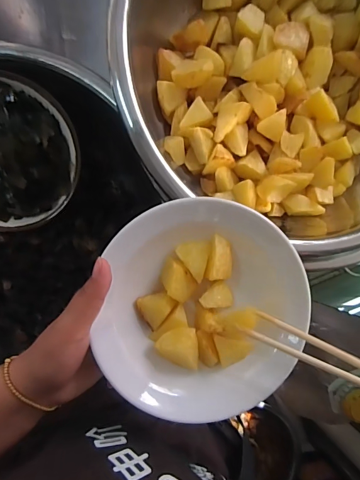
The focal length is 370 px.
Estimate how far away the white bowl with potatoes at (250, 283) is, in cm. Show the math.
Endpoints: (200, 197), (200, 424)
True size ≈ 18.4 cm
Apparent size = 424 − 197 = 227 px
Depth = focal length × true size ÷ apparent size = 370 × 18.4 ÷ 227 = 30.0 cm
